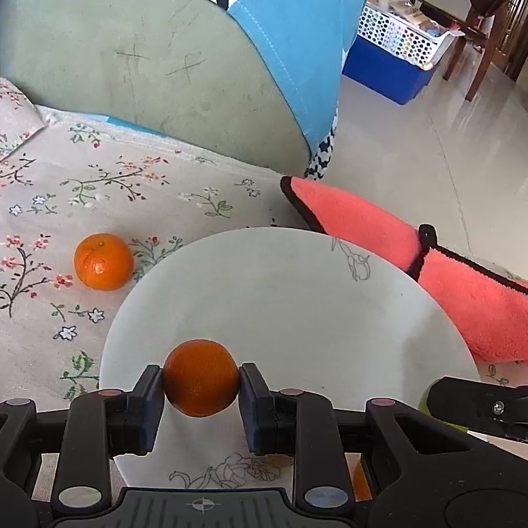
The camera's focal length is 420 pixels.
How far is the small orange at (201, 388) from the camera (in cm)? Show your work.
True size ≈ 2.7 cm
Edges: (198, 338), (204, 417)
Size in the image = √((204 - 198)² + (417 - 338)²) = 79 px
Depth = focal length · true size / size in the image = 420 · 2.7 / 79 = 14.4 cm
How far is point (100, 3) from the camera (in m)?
0.28
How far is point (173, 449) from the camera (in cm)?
16.6
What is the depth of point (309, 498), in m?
0.06
